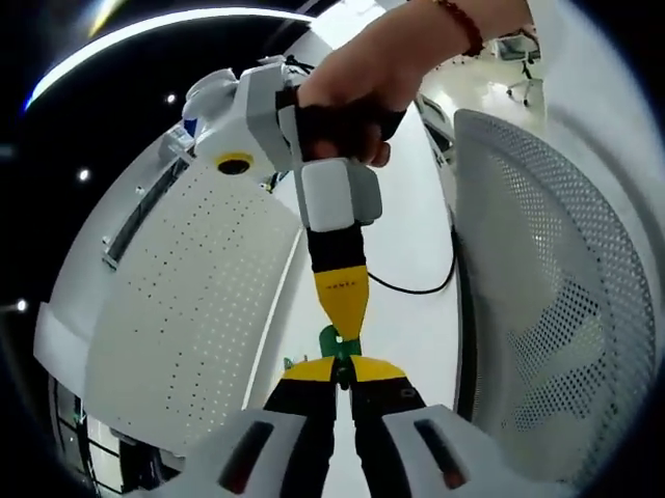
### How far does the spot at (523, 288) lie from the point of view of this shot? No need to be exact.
16 cm.

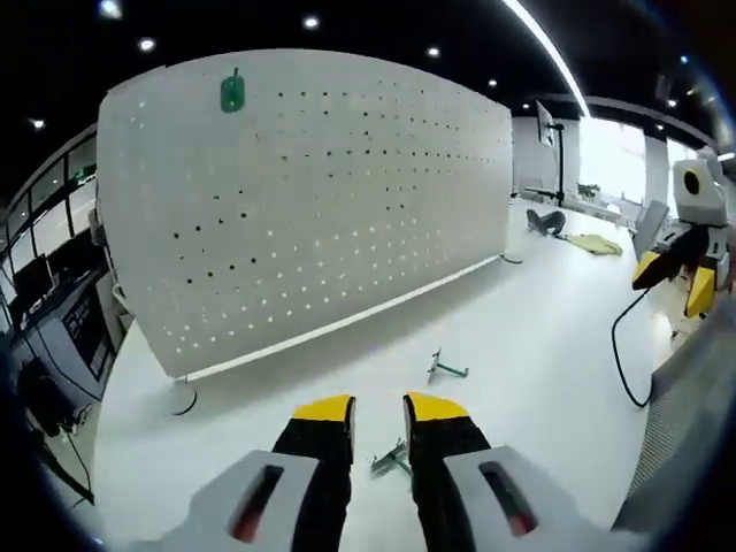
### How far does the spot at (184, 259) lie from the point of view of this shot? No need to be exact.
19 cm.

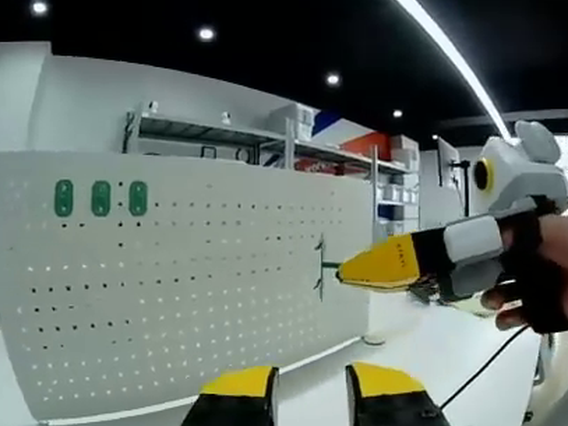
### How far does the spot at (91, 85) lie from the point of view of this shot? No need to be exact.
218 cm.

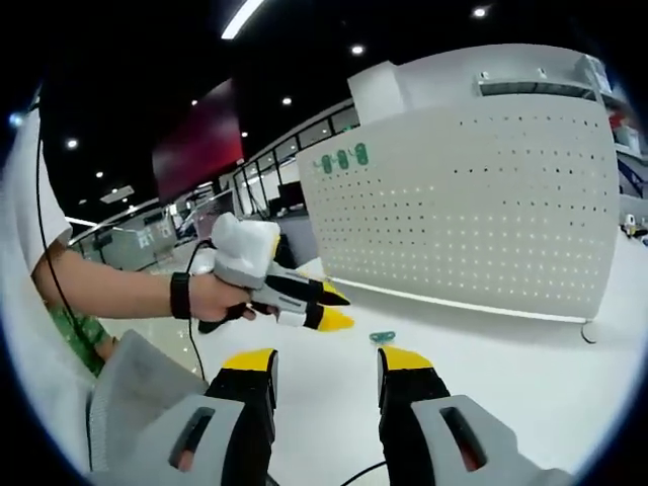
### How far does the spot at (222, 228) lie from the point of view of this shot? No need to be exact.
20 cm.

